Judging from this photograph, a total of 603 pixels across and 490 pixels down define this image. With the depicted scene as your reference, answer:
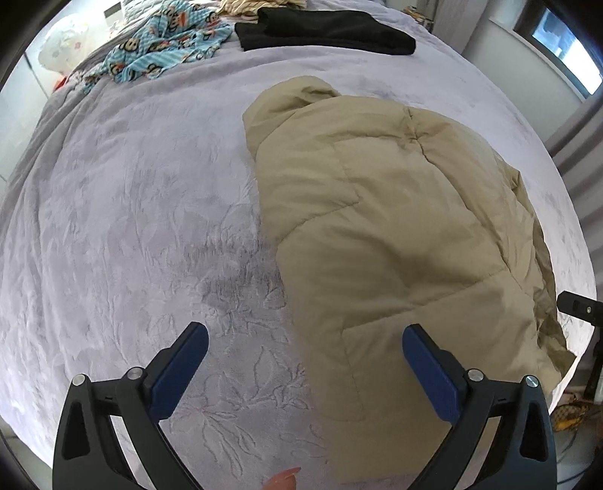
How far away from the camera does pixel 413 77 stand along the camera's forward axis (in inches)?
14.92

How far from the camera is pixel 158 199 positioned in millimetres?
233

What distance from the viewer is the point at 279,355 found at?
0.603 ft

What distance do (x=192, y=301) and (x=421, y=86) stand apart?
582mm

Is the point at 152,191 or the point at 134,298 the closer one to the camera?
the point at 134,298

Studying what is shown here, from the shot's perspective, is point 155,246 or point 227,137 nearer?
point 155,246

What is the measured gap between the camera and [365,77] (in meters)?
0.35

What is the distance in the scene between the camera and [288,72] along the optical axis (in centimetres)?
33.5

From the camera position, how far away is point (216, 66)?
0.32 m

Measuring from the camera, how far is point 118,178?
243mm

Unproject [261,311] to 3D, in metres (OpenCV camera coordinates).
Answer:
(-0.035, 0.048, 0.197)

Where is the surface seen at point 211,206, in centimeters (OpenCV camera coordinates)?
(-9.4, -5.2, 22.7)

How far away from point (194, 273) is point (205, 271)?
0.47 inches

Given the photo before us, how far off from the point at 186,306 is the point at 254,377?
8.8 cm

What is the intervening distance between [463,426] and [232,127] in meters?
0.35

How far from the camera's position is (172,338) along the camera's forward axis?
181 mm

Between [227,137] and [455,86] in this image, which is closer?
[227,137]
